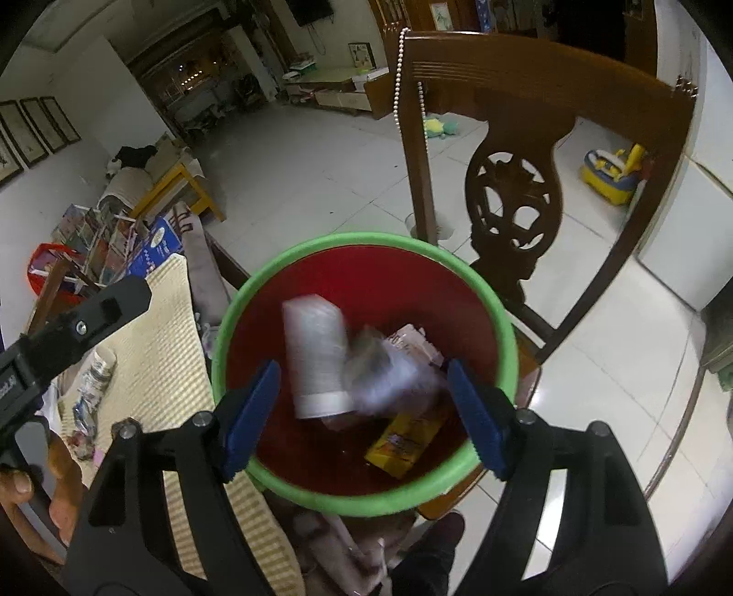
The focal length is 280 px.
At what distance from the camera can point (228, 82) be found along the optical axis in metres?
3.91

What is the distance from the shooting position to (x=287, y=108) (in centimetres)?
320.0

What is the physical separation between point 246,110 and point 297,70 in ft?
6.46

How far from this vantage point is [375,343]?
0.837 ft

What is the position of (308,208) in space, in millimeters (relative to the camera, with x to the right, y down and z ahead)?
(-350, -486, 1679)

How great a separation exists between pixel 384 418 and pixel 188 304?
33.1 cm

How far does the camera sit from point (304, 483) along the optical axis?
163 mm

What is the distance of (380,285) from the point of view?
30.3cm

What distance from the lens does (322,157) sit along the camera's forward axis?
201.3 centimetres

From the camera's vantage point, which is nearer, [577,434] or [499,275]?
[577,434]

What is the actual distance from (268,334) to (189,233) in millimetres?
403

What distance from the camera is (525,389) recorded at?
45.3 cm

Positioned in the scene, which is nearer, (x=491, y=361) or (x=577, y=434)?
(x=577, y=434)

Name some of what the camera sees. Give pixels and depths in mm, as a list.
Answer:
- striped cloth (156, 367): 326 mm
- red bin (367, 498): 128 mm
- blurry white carton (316, 362): 257 mm
- blurry box (390, 381): 228 mm

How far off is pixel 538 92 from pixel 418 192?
0.29 metres

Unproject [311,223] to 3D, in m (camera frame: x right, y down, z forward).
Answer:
(-0.308, -0.368, 1.580)

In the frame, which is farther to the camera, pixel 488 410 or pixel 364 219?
pixel 364 219

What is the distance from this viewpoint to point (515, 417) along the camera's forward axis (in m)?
0.07
